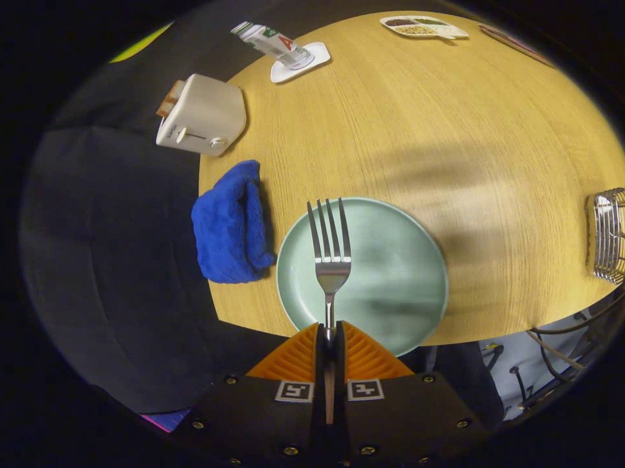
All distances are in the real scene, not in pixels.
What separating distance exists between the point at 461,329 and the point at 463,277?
2.80 inches

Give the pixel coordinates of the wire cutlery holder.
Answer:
(612,235)

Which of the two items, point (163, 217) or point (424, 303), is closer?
point (424, 303)

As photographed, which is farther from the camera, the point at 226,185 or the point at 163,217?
the point at 163,217

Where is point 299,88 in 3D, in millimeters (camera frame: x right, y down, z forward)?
(-32, -307, 304)

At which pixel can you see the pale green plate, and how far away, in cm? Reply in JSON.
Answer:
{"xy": [392, 273], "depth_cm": 21.1}

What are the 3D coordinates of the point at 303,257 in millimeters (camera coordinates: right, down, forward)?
(-12, 34, 271)

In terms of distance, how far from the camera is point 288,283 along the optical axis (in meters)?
0.27

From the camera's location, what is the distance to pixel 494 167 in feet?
0.50

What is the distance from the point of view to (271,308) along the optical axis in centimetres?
31.2

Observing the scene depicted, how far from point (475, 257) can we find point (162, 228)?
2.846 feet

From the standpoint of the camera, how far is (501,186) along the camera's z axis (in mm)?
150

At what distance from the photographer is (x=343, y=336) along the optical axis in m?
0.11

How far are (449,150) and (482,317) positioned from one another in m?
0.21

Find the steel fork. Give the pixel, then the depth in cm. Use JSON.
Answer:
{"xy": [333, 275], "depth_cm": 13.3}

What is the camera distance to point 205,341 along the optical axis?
59.3 centimetres

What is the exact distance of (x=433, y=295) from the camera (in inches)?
6.88

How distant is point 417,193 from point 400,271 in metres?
0.10

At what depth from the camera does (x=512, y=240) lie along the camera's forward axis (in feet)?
0.47

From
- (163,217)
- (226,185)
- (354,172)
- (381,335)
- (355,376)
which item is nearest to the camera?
(355,376)
